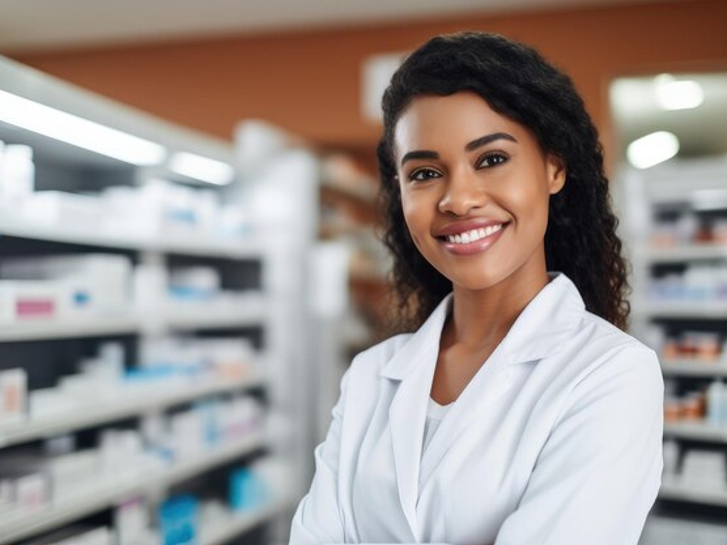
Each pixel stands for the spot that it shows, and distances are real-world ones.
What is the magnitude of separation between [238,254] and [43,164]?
1603 millimetres

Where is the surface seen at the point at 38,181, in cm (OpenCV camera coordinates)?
(-124, -35, 273)

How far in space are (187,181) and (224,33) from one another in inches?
94.5

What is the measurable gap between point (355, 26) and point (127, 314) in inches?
135

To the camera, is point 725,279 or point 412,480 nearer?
point 412,480

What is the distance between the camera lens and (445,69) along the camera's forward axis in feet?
4.12

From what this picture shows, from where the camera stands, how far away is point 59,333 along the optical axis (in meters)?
2.77

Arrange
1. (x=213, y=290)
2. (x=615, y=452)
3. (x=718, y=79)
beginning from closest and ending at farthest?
(x=615, y=452) < (x=213, y=290) < (x=718, y=79)

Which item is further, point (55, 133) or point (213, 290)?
point (213, 290)

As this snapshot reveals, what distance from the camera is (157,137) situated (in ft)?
11.1

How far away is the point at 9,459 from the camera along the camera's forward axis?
267 centimetres

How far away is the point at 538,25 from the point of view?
5.39 meters

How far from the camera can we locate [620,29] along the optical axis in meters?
5.24

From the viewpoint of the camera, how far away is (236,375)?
4.19 metres

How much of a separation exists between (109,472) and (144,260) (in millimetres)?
1000

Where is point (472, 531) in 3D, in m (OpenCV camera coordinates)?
(0.18, 0.43, 1.20)

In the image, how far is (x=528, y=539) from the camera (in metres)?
1.09

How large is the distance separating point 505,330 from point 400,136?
427 mm

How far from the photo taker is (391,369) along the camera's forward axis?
1.46 meters

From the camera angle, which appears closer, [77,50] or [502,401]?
[502,401]

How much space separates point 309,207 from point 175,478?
2.03 meters

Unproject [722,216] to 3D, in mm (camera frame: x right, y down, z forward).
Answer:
(2194, -344, 4419)

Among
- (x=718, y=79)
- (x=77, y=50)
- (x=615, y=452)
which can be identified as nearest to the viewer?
(x=615, y=452)
